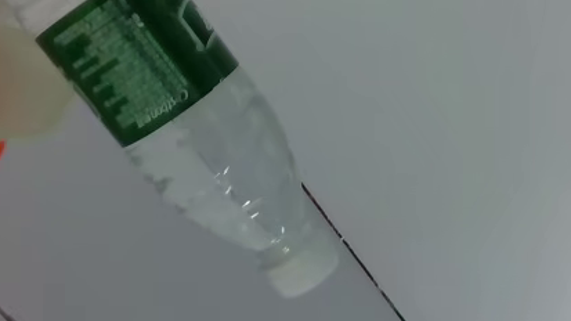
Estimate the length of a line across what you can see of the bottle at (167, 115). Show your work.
Physical span ≈ 5.5 cm
Edge pixels: (125, 147), (237, 63)
Span in the image = √((237 − 125)² + (147 − 63)²) = 140 px
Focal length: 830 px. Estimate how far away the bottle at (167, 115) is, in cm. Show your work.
Distance from the camera = focal length × physical span ÷ span in the image = 830 × 5.5 ÷ 140 = 32.6 cm
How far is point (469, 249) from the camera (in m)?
0.988
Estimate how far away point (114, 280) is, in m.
0.714
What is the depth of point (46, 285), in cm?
66.1
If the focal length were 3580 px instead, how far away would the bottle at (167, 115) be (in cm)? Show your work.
Distance from the camera = focal length × physical span ÷ span in the image = 3580 × 5.5 ÷ 140 = 140.6 cm
